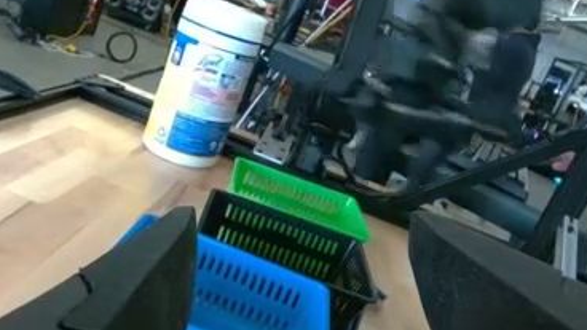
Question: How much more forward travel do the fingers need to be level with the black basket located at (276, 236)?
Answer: roughly 13.0 in

